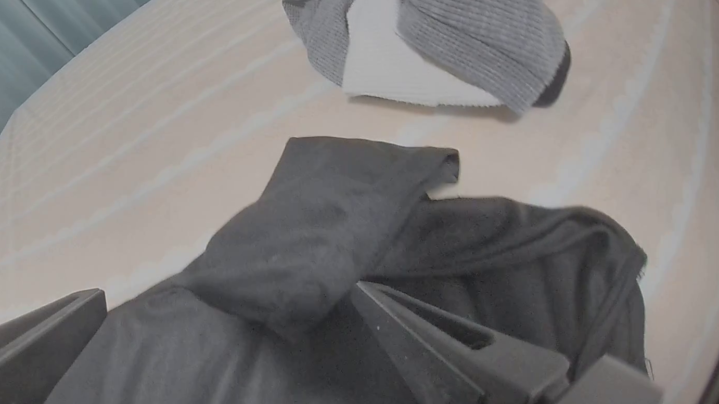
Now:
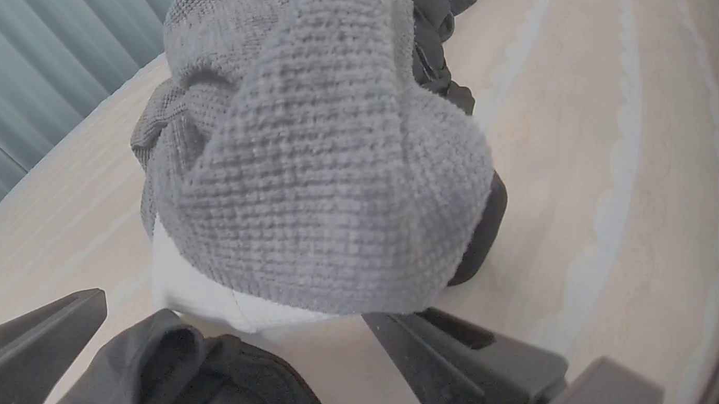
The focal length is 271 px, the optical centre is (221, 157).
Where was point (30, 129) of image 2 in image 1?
[81, 12]
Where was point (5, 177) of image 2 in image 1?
[49, 60]
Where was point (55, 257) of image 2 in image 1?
[173, 95]
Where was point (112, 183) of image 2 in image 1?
[231, 38]
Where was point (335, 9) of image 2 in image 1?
out of view
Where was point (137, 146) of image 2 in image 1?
out of view
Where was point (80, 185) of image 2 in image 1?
[180, 45]
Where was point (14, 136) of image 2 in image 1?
[64, 18]
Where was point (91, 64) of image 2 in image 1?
out of view
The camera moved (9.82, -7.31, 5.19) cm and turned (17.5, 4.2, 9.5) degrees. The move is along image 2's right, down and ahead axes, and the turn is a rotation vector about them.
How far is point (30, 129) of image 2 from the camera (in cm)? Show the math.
Same point in image 1: (81, 12)
Lens distortion: too large to triangulate
Depth ≈ 113.2 cm
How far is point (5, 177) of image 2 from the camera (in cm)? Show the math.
Same point in image 1: (49, 60)
Lens distortion: too large to triangulate
Depth ≈ 117.1 cm
